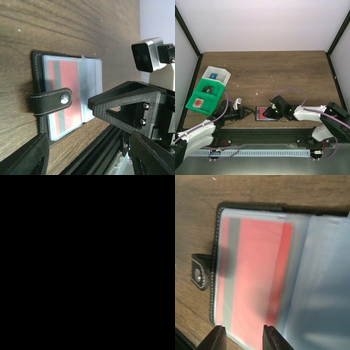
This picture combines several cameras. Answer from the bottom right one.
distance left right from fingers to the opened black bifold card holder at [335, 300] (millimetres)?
The horizontal offset in the image from the tool tip to the opened black bifold card holder at [335, 300] is 41mm right.
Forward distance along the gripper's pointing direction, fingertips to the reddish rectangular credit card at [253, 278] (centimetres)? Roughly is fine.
To be level with the reddish rectangular credit card at [253, 278], the gripper must still advance 3cm.
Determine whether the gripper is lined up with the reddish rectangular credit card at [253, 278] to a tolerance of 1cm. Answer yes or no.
No
